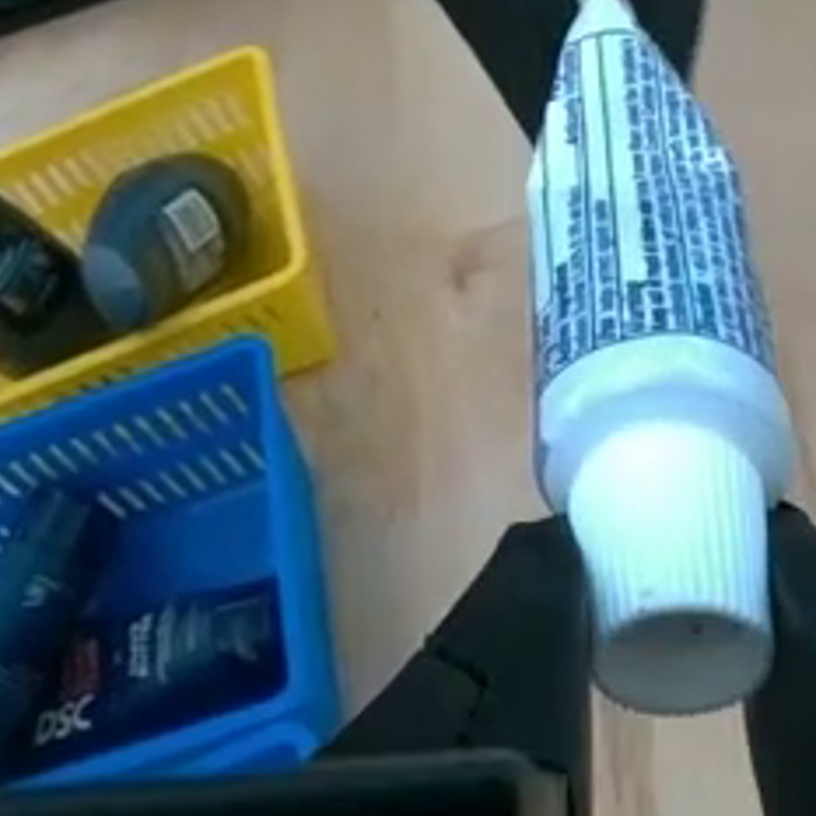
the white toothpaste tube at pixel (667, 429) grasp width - 2.2 centimetres
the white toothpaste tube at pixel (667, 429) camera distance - 9.7 centimetres
